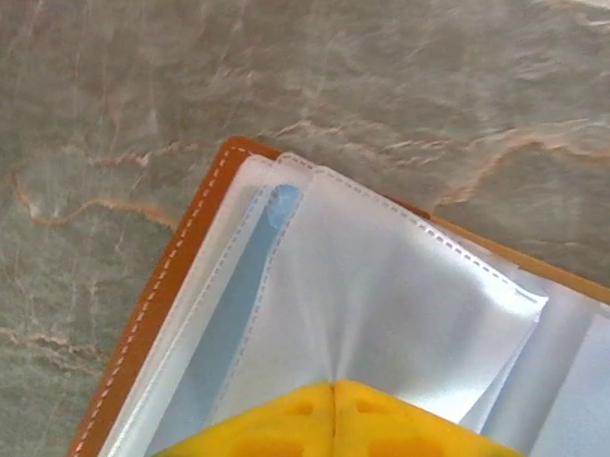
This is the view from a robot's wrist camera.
In terms of distance to the camera, which is greater: the spot at pixel column 315, row 437 or the brown folding card holder located at column 140, row 352? Return JSON.
Answer:
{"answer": "brown folding card holder located at column 140, row 352"}
how far away is the spot at pixel column 62, row 163 from the camera in this shot
(Unit: meters) Return JSON.
Answer:
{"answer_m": 0.155}
Depth difference? the spot at pixel column 260, row 212 vs. the spot at pixel column 605, row 336. (Unit: meters) Return JSON.
Answer:
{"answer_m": 0.027}
For this photo, is the spot at pixel column 404, row 163 or the spot at pixel column 527, row 344 closer to the camera? Return JSON.
Answer:
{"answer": "spot at pixel column 527, row 344"}
So how far away from us is the spot at pixel column 201, row 80 in this picture? (Unit: meters) Return JSON.
Answer:
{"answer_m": 0.145}
